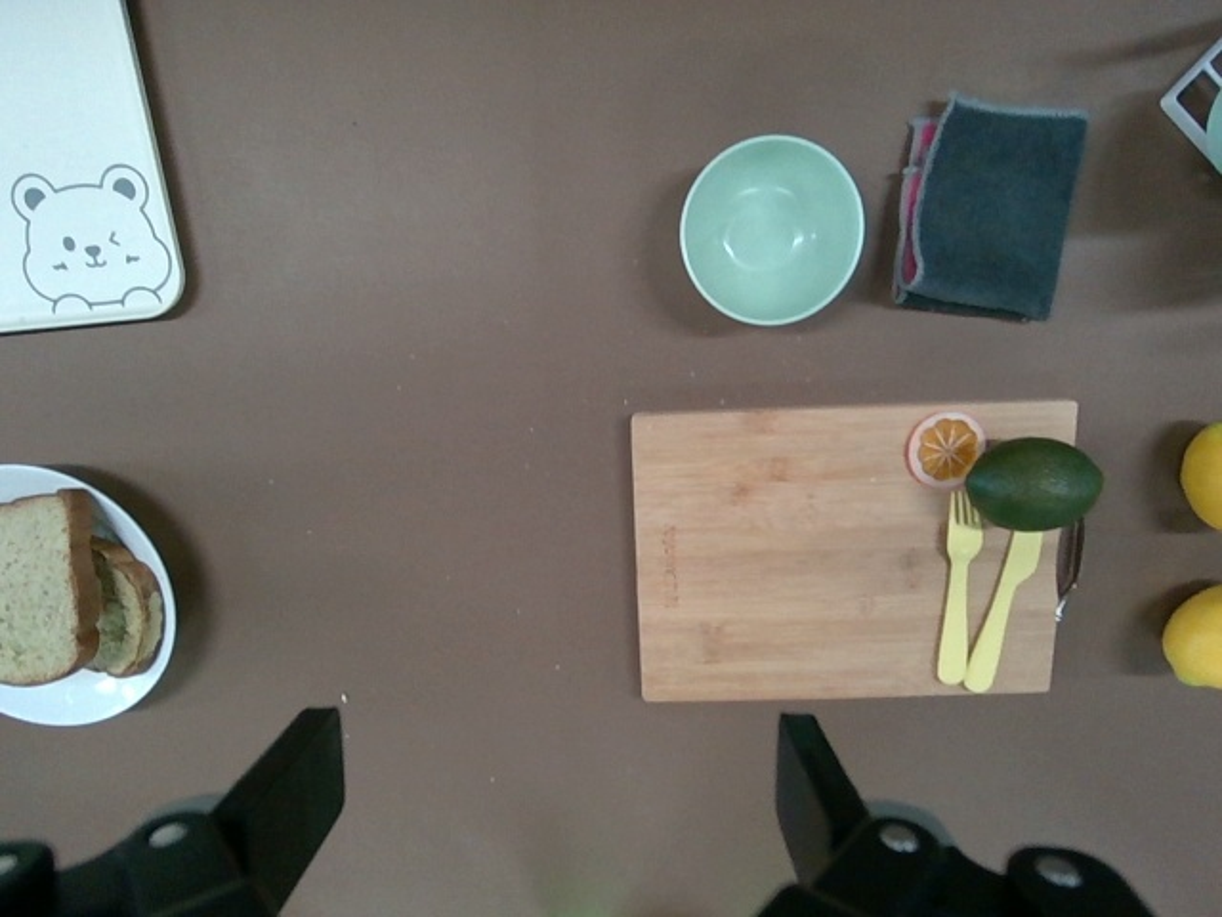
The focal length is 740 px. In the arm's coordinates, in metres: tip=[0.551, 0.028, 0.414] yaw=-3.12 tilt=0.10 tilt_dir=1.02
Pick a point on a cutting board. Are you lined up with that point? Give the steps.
Cutting board: pixel (791, 539)
Going straight down, the gripper lands at: (625, 431)
Offset right in the image ≈ 0.128 m
Offset up in the image ≈ -0.083 m
Image right, in the arm's axes = (cos(yaw), sin(yaw)) = (cos(-3.12), sin(-3.12)) = (-1.000, -0.022)
Image up, in the arm's axes = (-sin(yaw), cos(yaw)) = (0.022, -1.000)
Move = offset right * image right + offset up * image up = 0.128 * (-1.000, -0.022) + (-0.083) * (0.022, -1.000) = (-0.130, 0.080) m
New position = tip + move = (0.551, 0.028) + (-0.130, 0.080) = (0.421, 0.108) m
Distance to move = sqrt((-0.130)^2 + 0.080^2) = 0.153 m
Lined up (within 0.02 m)? 0.153 >= 0.02, so no
